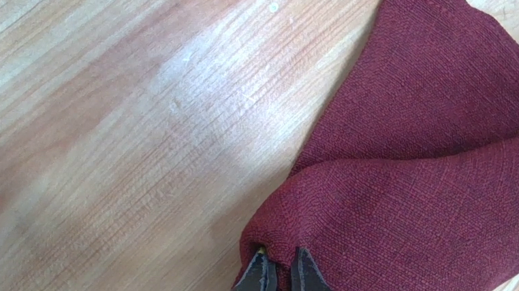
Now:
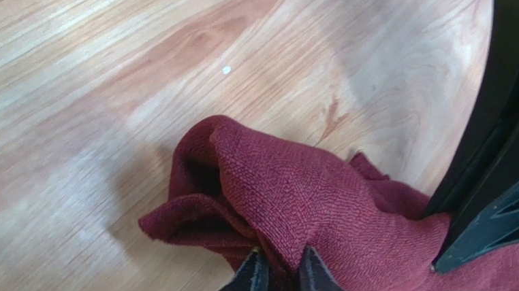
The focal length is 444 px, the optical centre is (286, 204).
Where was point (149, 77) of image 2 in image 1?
[177, 26]
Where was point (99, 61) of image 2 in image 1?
[117, 11]
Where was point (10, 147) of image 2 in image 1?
[24, 121]
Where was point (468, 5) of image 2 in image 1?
out of view
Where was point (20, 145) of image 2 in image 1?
[35, 119]
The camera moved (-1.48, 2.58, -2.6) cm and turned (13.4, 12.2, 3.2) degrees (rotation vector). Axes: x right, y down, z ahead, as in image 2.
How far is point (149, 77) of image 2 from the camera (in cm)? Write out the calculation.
In image 1: (177, 26)
Lens distortion: small
Corrected for the turn = (177, 26) rotated by (-13.4, -12.2, -3.2) degrees = (73, 138)
Shift in x = 73 - 149 = -76 px
Pixels from centre = 73 - 286 = -213 px
Depth = (focal length * move right - pixels from centre * move ahead) / shift = (444 * (-1.48) - (-213) * (-2.6)) / (-76) = (-657.12 - 553.8) / (-76) = -1210.92 / (-76) = 15.9 cm
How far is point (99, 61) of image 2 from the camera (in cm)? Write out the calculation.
In image 1: (117, 11)
Lens distortion: small
Corrected for the turn = (117, 11) rotated by (-13.4, -12.2, -3.2) degrees = (6, 124)
Shift in x = 6 - 99 = -93 px
Pixels from centre = 6 - 286 = -280 px
Depth = (focal length * move right - pixels from centre * move ahead) / shift = (444 * (-1.48) - (-280) * (-2.6)) / (-93) = (-657.12 - 728) / (-93) = -1385.12 / (-93) = 14.9 cm
